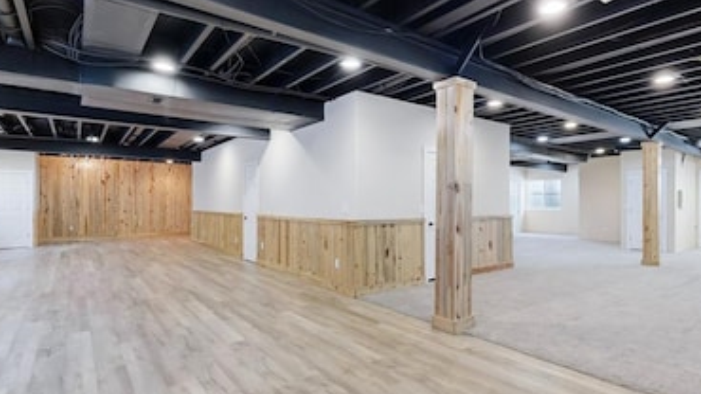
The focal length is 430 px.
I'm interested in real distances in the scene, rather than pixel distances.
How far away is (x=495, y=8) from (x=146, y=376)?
12.2 ft

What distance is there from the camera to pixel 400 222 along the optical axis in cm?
622

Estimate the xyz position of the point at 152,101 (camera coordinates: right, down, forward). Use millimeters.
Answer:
(-2416, -1189, 5744)

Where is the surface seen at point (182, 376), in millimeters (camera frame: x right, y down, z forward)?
(-1155, 1267, 3196)

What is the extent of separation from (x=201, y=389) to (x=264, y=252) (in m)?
5.37

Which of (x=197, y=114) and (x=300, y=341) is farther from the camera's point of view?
(x=197, y=114)

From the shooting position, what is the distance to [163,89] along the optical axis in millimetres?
5238

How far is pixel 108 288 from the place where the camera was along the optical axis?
641 cm

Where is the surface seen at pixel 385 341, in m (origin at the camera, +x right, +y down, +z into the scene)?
(0.34, 1.29, 3.83)

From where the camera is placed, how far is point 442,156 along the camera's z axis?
419cm

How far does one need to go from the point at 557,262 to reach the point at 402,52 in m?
6.38

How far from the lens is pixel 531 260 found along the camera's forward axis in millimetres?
8651

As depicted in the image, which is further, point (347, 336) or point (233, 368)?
point (347, 336)

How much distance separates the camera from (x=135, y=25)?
146 inches

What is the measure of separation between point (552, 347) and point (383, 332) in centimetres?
151

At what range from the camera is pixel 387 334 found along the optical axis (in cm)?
405

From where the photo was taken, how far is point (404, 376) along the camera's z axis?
10.0ft

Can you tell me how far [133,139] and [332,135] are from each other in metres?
6.97

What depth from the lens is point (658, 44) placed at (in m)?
3.95

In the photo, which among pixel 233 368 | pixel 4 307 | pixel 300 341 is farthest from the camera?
pixel 4 307

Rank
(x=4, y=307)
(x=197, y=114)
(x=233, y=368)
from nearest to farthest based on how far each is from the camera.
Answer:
(x=233, y=368) → (x=4, y=307) → (x=197, y=114)

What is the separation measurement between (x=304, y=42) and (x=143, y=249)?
948 centimetres

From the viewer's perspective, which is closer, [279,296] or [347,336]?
[347,336]
